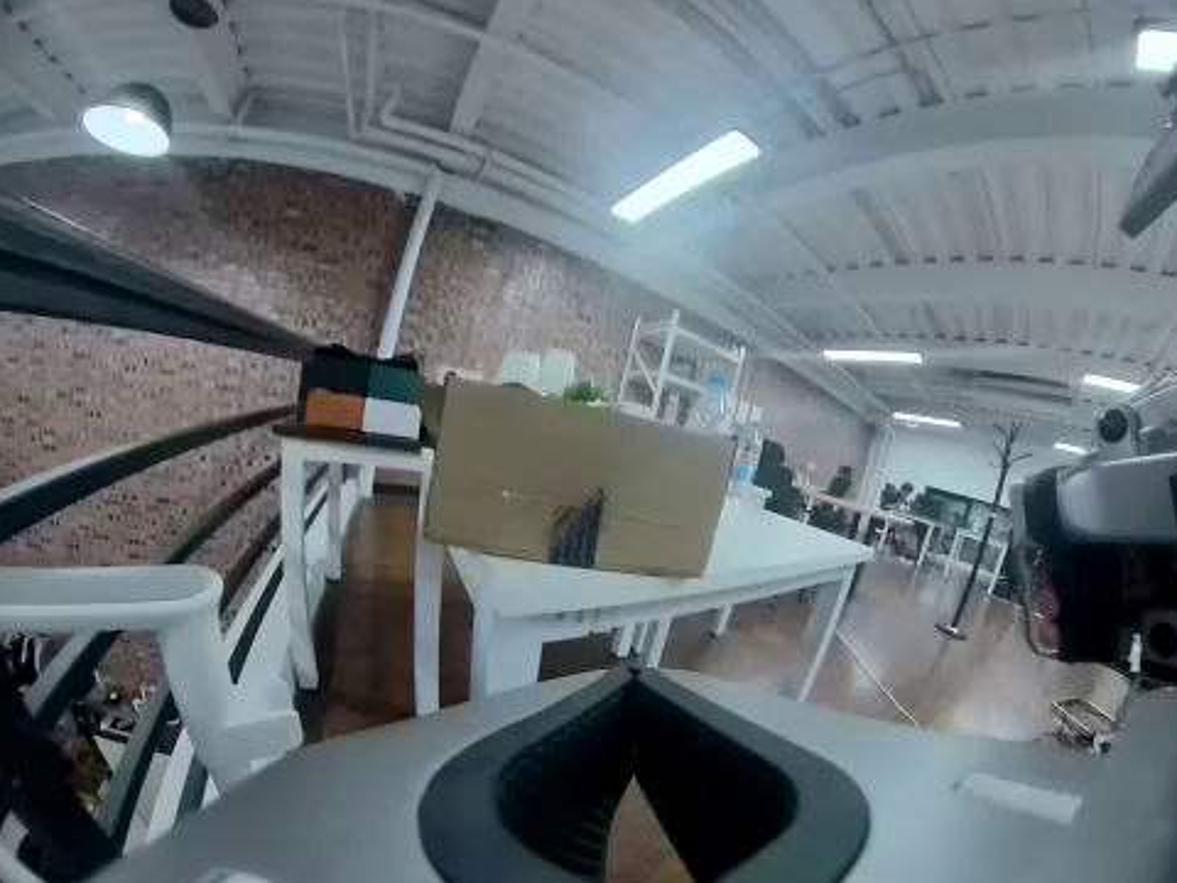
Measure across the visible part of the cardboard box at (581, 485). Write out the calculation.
Real span ~ 23.7 cm
Endpoints: (437, 457), (718, 513)
Span in pixels = sqrt((718 - 437)**2 + (513 - 457)**2) = 287 px
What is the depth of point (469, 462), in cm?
26.6
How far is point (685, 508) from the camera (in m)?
0.314
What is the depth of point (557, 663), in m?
1.387
